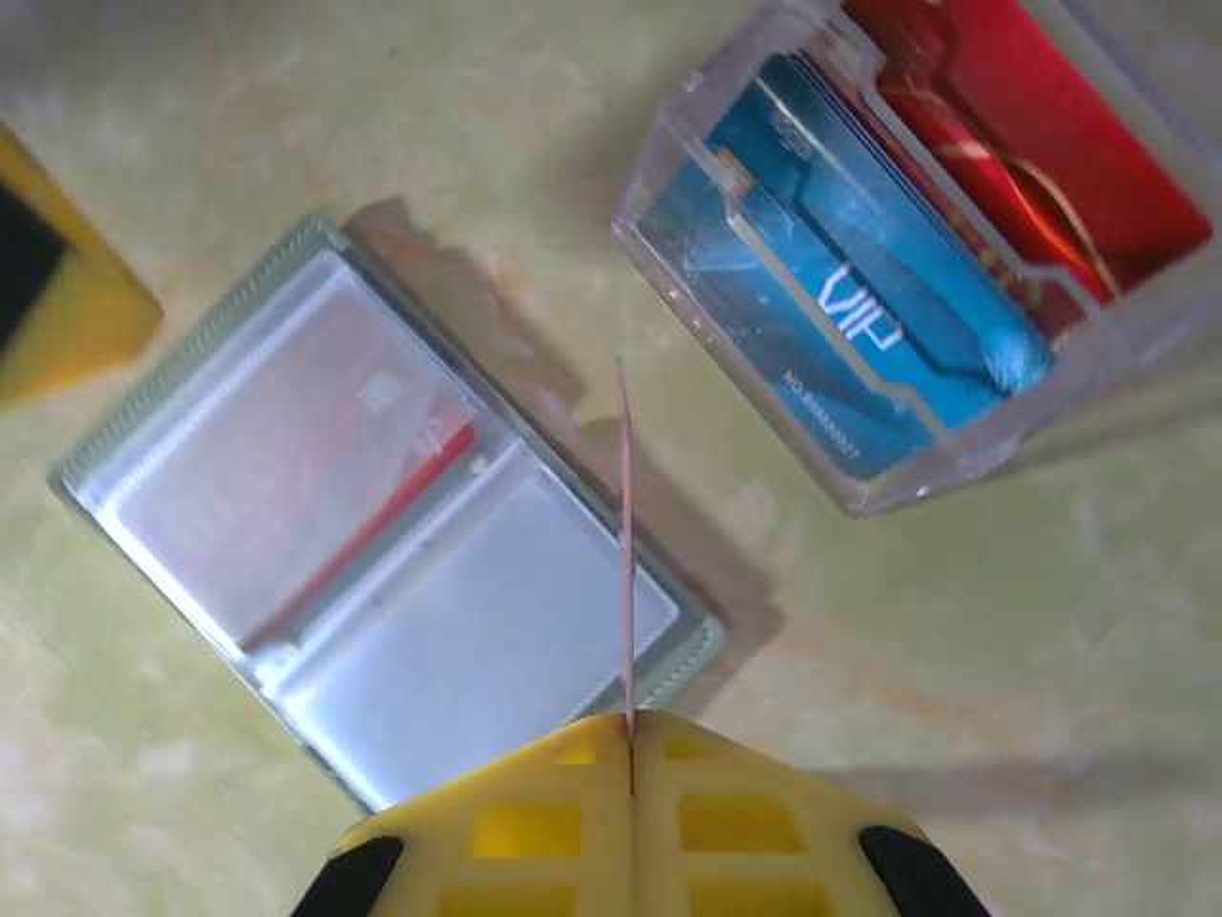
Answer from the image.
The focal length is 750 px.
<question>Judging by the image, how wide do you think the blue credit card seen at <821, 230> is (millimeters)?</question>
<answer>56 millimeters</answer>
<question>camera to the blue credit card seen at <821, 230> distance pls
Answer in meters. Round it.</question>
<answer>0.16 meters</answer>
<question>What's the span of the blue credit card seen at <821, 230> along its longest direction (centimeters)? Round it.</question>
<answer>9 centimeters</answer>
